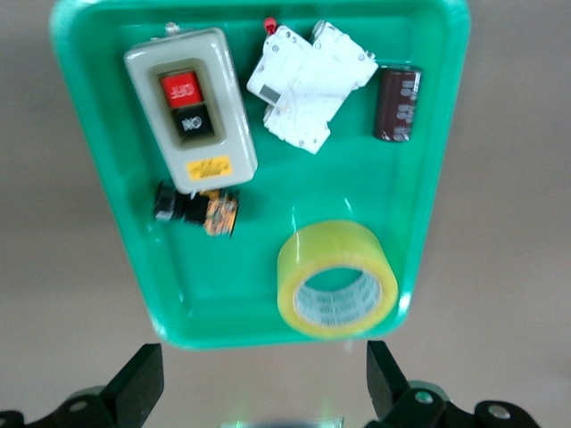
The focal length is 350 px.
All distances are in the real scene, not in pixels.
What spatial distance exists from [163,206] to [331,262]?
5.71 inches

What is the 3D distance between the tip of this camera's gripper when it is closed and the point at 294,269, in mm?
137

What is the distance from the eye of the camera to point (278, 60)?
21.7 centimetres

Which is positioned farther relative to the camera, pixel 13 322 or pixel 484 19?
pixel 13 322

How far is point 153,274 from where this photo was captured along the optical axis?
0.318 meters

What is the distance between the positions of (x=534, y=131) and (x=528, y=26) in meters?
0.087

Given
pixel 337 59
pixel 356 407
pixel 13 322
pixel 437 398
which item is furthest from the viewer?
pixel 356 407

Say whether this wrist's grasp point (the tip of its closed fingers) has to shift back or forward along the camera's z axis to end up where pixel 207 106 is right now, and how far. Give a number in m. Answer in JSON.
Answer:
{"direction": "forward", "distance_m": 0.051}

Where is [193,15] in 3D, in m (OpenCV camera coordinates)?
(-0.061, -0.131, 0.221)

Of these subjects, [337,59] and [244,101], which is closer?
[337,59]

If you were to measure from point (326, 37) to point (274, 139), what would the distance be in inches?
3.59

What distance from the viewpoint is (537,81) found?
270 millimetres

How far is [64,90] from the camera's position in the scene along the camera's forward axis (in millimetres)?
252

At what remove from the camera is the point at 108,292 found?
1.181 feet

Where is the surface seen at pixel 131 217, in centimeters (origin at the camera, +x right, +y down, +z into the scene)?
(-12.7, -0.1, 27.9)

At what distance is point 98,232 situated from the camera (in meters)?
0.320

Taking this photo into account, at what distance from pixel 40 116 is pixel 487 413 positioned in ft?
1.059

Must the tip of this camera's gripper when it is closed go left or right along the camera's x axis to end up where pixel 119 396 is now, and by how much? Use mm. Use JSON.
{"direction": "left", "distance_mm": 46}

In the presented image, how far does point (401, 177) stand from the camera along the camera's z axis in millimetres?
304

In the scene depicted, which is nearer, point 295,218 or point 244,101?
point 244,101

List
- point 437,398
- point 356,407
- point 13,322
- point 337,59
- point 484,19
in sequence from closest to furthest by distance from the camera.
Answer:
point 437,398
point 337,59
point 484,19
point 13,322
point 356,407

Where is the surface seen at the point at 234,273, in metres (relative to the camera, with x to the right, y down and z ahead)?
(-0.056, 0.057, 0.358)

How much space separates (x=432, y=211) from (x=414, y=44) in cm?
15.5

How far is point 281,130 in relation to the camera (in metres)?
0.241

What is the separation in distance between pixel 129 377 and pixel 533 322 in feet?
1.601

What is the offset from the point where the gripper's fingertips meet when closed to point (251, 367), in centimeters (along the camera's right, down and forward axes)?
(-3.8, 13.3, 28.3)

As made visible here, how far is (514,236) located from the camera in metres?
0.355
